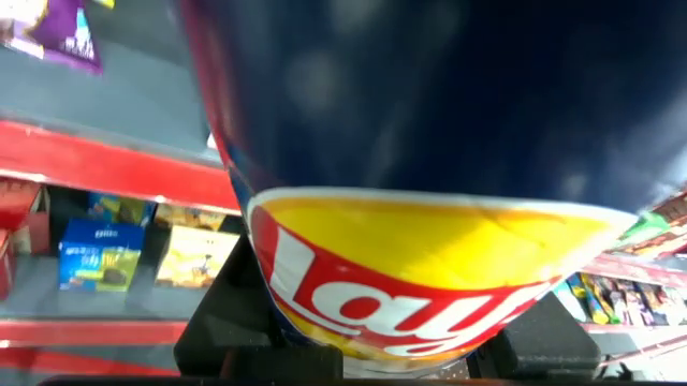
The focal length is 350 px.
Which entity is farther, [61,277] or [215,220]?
[215,220]

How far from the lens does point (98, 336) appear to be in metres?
0.55

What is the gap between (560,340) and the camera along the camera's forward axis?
76 mm

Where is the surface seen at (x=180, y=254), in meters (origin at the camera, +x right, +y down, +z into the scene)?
(-0.245, 0.097, 0.537)

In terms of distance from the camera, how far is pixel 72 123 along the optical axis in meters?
0.27

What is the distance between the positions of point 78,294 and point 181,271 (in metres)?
0.15

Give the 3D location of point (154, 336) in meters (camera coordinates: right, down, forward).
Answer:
(-0.312, 0.242, 0.584)

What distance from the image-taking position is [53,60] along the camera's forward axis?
0.29 meters

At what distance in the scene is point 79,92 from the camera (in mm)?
284

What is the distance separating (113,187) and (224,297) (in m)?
0.26

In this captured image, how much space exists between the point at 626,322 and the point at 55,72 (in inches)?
73.55

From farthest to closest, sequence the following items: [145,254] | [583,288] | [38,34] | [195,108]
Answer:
[583,288]
[145,254]
[195,108]
[38,34]

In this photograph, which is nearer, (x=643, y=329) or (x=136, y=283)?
(x=136, y=283)

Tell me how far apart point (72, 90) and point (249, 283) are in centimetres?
29.2

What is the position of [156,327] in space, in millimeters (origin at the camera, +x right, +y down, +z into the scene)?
(-305, 225, 577)

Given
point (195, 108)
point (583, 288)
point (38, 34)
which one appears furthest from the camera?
point (583, 288)

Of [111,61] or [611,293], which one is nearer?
[111,61]

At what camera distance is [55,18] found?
26.5 centimetres

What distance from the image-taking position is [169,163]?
0.29 m

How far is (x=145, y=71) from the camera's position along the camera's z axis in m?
0.33

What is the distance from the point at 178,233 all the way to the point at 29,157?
298 millimetres

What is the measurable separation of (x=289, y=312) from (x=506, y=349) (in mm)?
46

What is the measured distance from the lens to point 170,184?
30.1 cm
